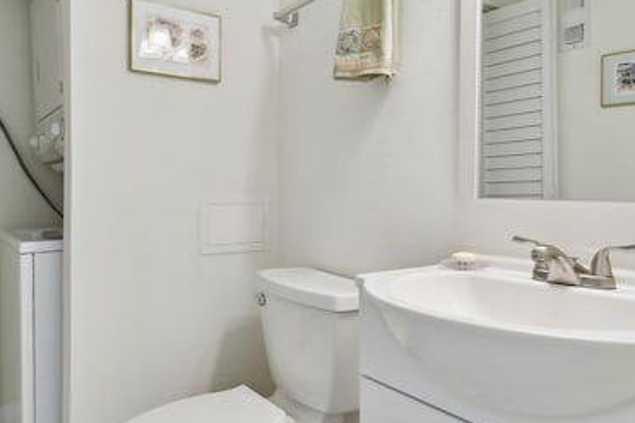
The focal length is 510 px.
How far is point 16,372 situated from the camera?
1695 mm

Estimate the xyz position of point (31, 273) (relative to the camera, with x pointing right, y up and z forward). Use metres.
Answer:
(-0.91, -0.19, 1.60)

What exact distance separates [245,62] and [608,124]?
1.26 m

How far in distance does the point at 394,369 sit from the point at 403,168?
2.15 ft

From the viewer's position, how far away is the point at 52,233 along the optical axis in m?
1.84

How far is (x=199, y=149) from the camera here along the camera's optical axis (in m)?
1.82

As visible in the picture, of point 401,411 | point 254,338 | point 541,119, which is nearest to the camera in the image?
point 401,411

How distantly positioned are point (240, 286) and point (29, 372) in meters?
0.74

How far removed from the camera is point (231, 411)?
1.45 metres

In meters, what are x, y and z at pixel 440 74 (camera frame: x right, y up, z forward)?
(0.33, 0.37, 1.38)

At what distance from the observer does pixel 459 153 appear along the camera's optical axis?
1.34m

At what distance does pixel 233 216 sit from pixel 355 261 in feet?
1.70

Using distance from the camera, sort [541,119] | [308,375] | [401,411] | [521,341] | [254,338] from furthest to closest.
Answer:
[254,338]
[308,375]
[541,119]
[401,411]
[521,341]

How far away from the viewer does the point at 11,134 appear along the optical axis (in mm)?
2237

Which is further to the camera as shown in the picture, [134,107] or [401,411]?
[134,107]

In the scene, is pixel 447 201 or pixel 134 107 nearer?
pixel 447 201

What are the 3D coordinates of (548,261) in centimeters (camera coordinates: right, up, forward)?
(45, -10, 103)

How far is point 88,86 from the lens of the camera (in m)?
1.57

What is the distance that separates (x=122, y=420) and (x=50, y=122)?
109cm

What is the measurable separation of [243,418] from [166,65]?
1149 millimetres

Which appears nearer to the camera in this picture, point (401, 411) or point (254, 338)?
point (401, 411)

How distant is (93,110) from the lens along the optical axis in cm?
158

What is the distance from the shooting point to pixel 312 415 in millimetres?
1501
